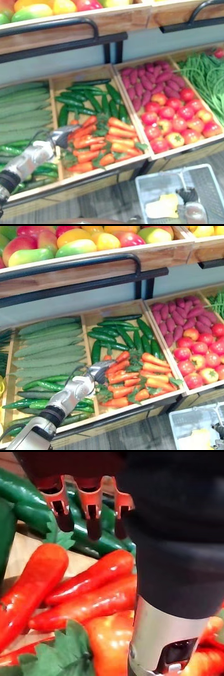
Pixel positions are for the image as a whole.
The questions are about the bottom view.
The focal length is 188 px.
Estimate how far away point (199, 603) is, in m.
0.06
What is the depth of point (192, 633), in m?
0.07
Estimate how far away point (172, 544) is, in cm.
5.3
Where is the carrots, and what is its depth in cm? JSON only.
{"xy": [21, 602], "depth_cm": 17.5}
